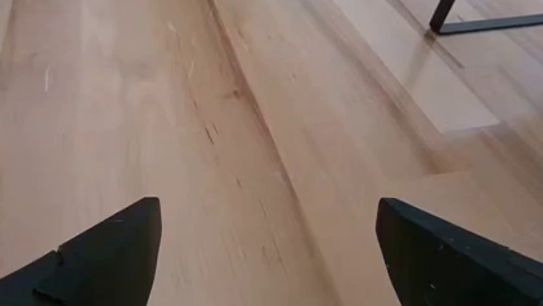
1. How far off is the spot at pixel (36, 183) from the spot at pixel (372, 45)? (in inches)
approx. 9 inches
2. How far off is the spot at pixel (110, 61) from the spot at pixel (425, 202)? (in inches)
approx. 7 inches
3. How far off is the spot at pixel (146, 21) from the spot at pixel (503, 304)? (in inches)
approx. 10 inches
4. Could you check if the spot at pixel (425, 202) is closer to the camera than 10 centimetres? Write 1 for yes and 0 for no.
0
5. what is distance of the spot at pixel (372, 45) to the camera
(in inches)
approx. 11 inches
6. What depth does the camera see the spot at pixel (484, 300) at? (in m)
approx. 0.07 metres
